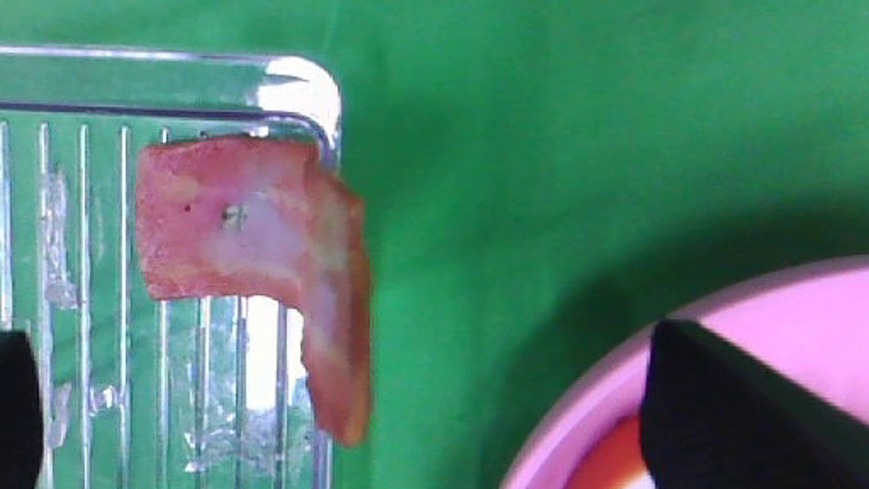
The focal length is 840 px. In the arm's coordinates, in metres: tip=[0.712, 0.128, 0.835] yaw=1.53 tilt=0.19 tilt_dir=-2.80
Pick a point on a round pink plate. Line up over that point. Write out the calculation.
Round pink plate: at (812, 320)
Going straight down, the gripper lands at: (344, 336)
Gap right in the picture ≈ 0.108 m
Gap up in the picture ≈ -0.017 m
Picture right, in the arm's axes = (cos(yaw), sin(yaw)) = (cos(1.53), sin(1.53)) = (0.041, 0.999)
Picture up, in the arm's axes = (-sin(yaw), cos(yaw)) = (-0.999, 0.041)
Move = gap right × picture right + gap up × picture up = 0.108 × (0.041, 0.999) + (-0.017) × (-0.999, 0.041) = (0.021, 0.107) m
Target = tip + move = (0.712, 0.128) + (0.021, 0.107) = (0.733, 0.235) m
Length of the move = √(0.021² + 0.107²) = 0.109 m
Lined up before moving (within 0.02 m)? 0.109 ≥ 0.02, so no
